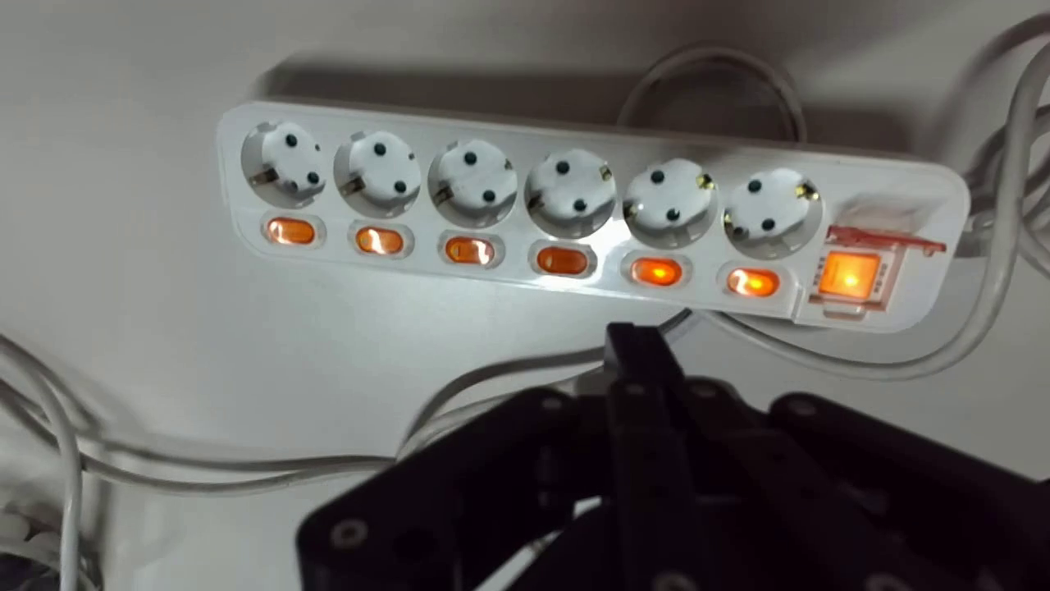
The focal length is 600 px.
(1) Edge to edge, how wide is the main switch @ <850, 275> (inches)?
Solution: About 0.9 in.
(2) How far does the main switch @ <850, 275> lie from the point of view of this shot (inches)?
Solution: It's roughly 10.2 in from the lens.
